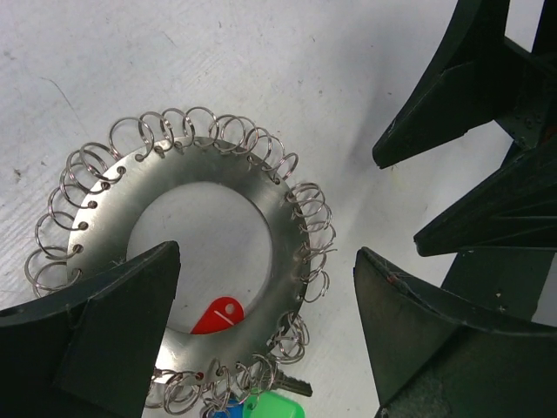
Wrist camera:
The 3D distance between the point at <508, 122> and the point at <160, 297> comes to 21 cm.
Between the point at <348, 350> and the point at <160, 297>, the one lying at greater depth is the point at <348, 350>.
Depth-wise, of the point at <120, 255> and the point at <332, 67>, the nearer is the point at <120, 255>.
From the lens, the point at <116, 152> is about 18 cm away.
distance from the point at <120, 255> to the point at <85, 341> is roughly 11 cm
